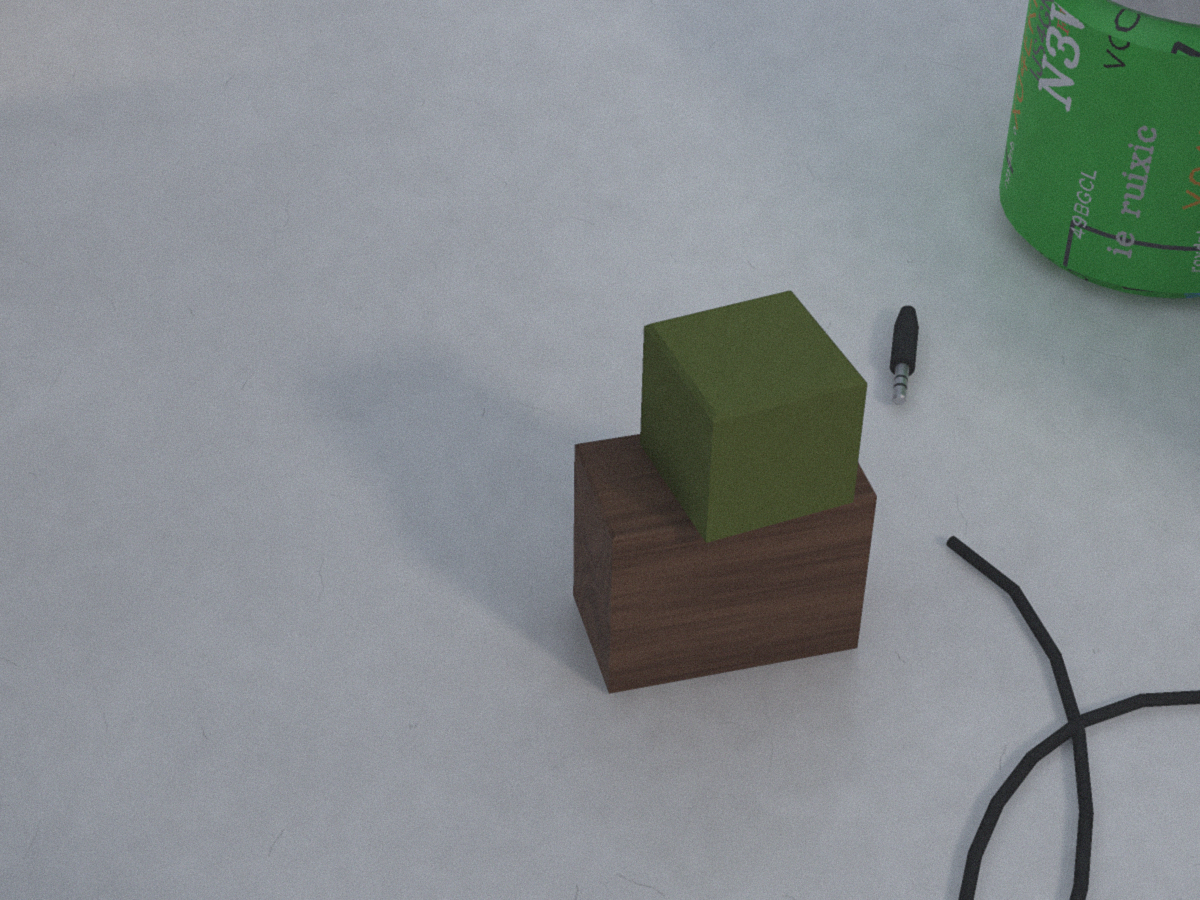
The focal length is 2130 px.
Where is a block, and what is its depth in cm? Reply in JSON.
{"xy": [701, 589], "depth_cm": 44.8}
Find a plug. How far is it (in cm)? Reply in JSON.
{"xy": [903, 351], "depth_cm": 54.6}
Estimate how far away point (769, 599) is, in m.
0.455
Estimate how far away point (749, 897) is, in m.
0.420
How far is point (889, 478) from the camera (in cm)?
51.8
